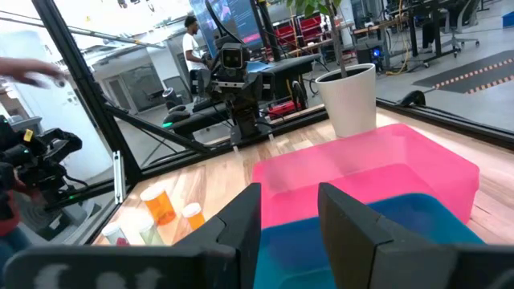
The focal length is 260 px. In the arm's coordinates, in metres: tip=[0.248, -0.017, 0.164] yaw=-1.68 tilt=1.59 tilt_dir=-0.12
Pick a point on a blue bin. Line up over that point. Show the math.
Blue bin: at (293, 267)
Spot straight below the gripper: below the picture
Gap right in the picture ≈ -0.029 m
Gap up in the picture ≈ 0.142 m
Picture right, in the arm's axes = (cos(yaw), sin(yaw)) = (cos(-1.68), sin(-1.68)) = (-0.109, -0.994)
Picture up, in the arm's axes = (-sin(yaw), cos(yaw)) = (0.994, -0.109)
Move = gap right × picture right + gap up × picture up = -0.029 × (-0.109, -0.994) + 0.142 × (0.994, -0.109) = (0.144, 0.013) m
Target = tip + move = (0.248, -0.017) + (0.144, 0.013) = (0.392, -0.004) m
Length of the move = √(0.144² + 0.013²) = 0.145 m
Lined up to begin with (within 0.02 m)? 0.145 ≥ 0.02, so no
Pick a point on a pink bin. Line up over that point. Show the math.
Pink bin: at (382, 164)
Spot straight below the gripper: below the picture
Gap right in the picture ≈ 0.159 m
Gap up in the picture ≈ 0.334 m
Picture right, in the arm's axes = (cos(yaw), sin(yaw)) = (cos(-1.68), sin(-1.68)) = (-0.109, -0.994)
Picture up, in the arm's axes = (-sin(yaw), cos(yaw)) = (0.994, -0.109)
Move = gap right × picture right + gap up × picture up = 0.159 × (-0.109, -0.994) + 0.334 × (0.994, -0.109) = (0.315, -0.194) m
Target = tip + move = (0.248, -0.017) + (0.315, -0.194) = (0.563, -0.211) m
Length of the move = √(0.315² + (-0.194)²) = 0.370 m
Lined up to begin with (within 0.02 m)? 0.370 ≥ 0.02, so no
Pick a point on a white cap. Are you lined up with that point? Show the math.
White cap: at (191, 209)
Spot straight below the gripper: below the picture
Gap right in the picture ≈ -0.165 m
Gap up in the picture ≈ 0.253 m
Picture right, in the arm's axes = (cos(yaw), sin(yaw)) = (cos(-1.68), sin(-1.68)) = (-0.109, -0.994)
Picture up, in the arm's axes = (-sin(yaw), cos(yaw)) = (0.994, -0.109)
Move = gap right × picture right + gap up × picture up = -0.165 × (-0.109, -0.994) + 0.253 × (0.994, -0.109) = (0.269, 0.136) m
Target = tip + move = (0.248, -0.017) + (0.269, 0.136) = (0.517, 0.119) m
Length of the move = √(0.269² + 0.136²) = 0.301 m
Lined up (within 0.02 m)? 0.301 ≥ 0.02, so no
